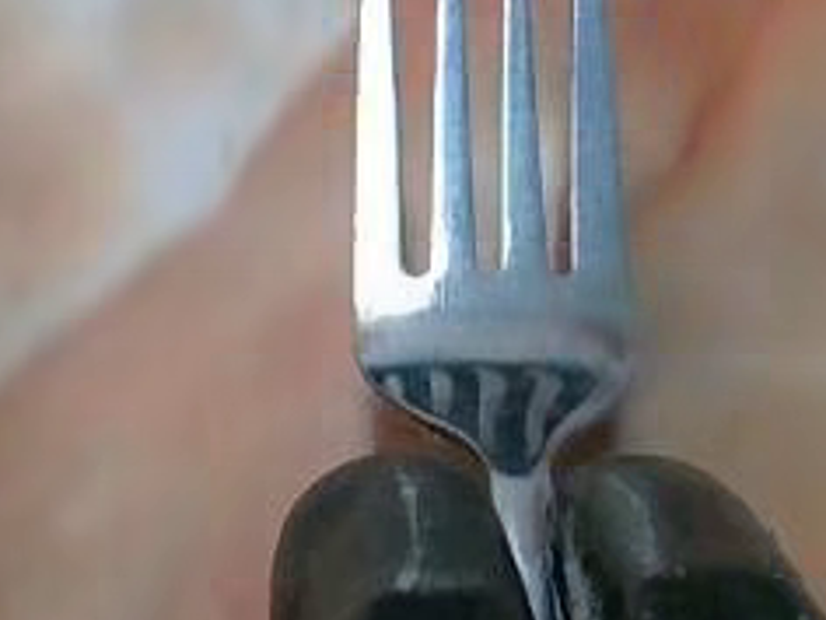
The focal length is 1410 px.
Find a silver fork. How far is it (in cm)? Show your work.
Location: (512, 355)
Edges: (355, 295), (631, 295)
Apparent size = 631 − 355 = 276 px
Physical size ≈ 2.6 cm
Depth = focal length × physical size / apparent size = 1410 × 2.6 / 276 = 13.3 cm
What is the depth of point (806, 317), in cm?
12.8
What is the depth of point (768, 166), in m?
0.136
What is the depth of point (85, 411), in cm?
13.2
